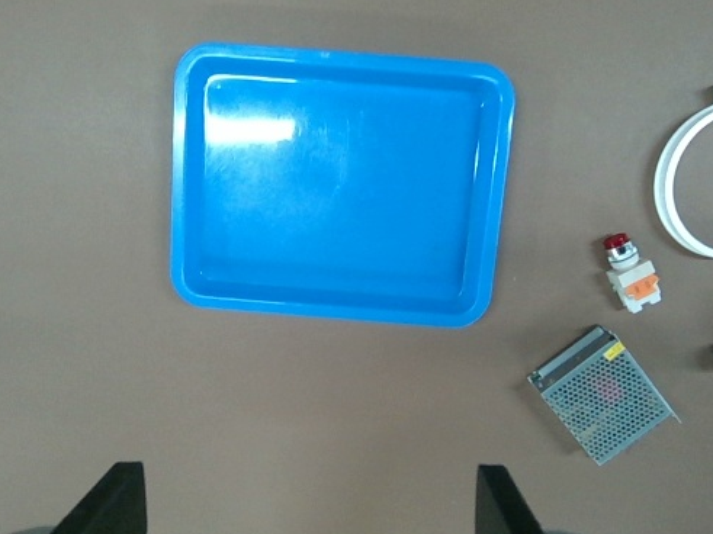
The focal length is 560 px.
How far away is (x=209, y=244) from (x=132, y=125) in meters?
0.145

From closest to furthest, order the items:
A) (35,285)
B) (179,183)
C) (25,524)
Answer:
(179,183), (35,285), (25,524)

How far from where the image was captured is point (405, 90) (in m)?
0.577

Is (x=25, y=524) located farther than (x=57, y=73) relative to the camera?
Yes

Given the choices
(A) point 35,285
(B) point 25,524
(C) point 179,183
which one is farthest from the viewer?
(B) point 25,524

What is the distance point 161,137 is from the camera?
0.584 m

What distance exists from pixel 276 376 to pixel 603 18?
50.4 centimetres

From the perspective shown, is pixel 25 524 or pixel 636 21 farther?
pixel 25 524

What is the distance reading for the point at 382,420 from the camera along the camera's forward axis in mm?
637

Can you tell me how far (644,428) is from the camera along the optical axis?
0.605 metres

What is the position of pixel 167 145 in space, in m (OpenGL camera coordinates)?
(-0.197, 0.126, -0.586)

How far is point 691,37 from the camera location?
572 millimetres

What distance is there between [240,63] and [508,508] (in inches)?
20.35

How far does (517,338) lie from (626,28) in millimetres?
335

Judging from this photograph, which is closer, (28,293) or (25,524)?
(28,293)

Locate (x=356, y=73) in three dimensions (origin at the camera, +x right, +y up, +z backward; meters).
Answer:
(0.000, 0.190, -0.558)

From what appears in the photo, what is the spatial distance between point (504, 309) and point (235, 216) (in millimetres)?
307

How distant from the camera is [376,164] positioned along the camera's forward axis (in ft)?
1.932

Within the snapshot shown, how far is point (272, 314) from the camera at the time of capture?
24.24 inches

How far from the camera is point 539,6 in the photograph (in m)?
0.566

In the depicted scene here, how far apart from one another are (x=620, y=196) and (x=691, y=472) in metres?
0.337

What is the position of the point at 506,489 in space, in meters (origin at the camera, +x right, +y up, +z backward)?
(0.036, -0.053, -0.134)

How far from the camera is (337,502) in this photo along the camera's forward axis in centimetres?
65.3
